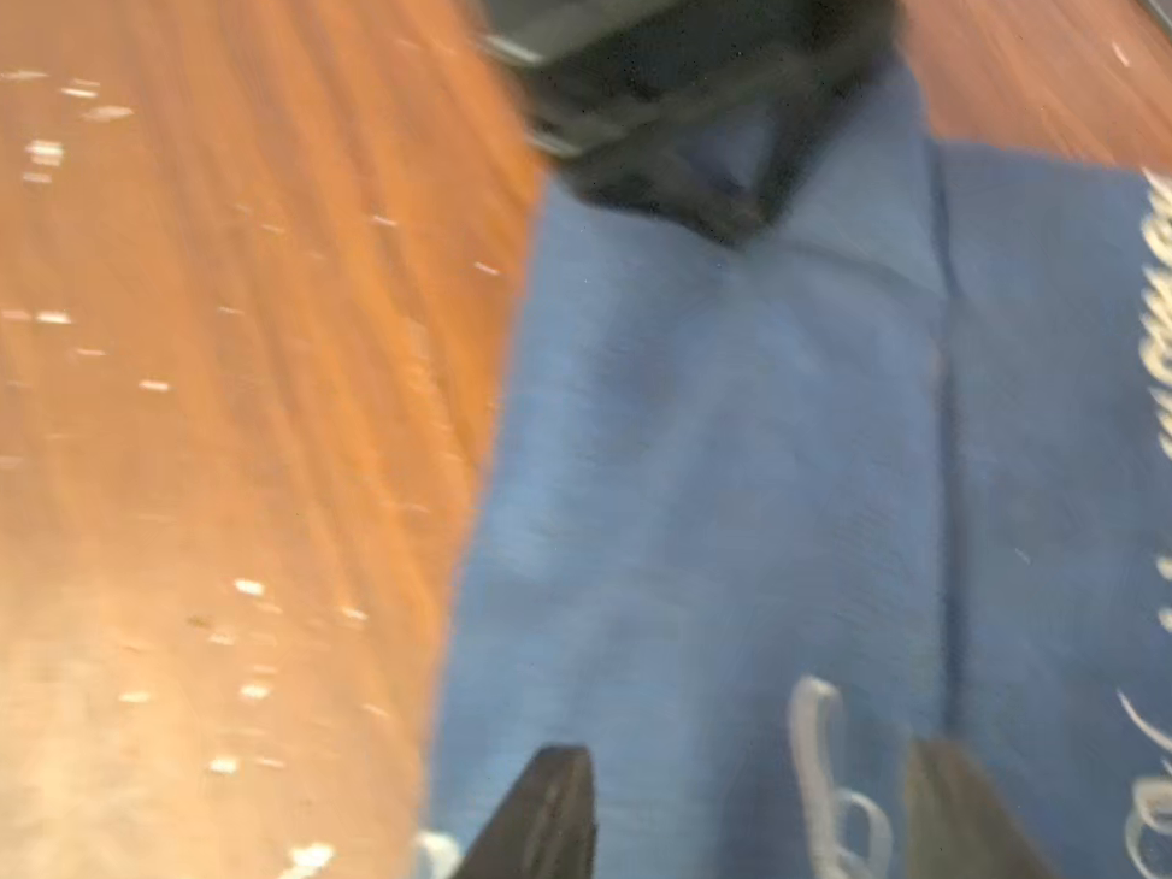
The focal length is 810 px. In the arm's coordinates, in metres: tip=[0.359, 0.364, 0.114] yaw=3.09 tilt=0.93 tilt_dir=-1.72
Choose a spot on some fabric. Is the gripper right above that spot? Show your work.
Fabric: at (1003, 464)
Spot straight below the gripper: (638, 772)
Offset right in the picture: about 0.090 m
Offset up in the picture: about 0.065 m
Picture right, in the arm's axes = (cos(yaw), sin(yaw)) = (cos(3.09), sin(3.09)) = (-0.999, 0.052)
Picture up, in the arm's axes = (-sin(yaw), cos(yaw)) = (-0.052, -0.999)
Move = offset right * picture right + offset up * picture up = 0.090 * (-0.999, 0.052) + 0.065 * (-0.052, -0.999) = (-0.093, -0.060) m
Target = tip + move = (0.359, 0.364) + (-0.093, -0.060) = (0.266, 0.304) m
Distance to move = sqrt((-0.093)^2 + (-0.060)^2) = 0.111 m
Lined up (within 0.02 m)? 0.111 >= 0.02, so no
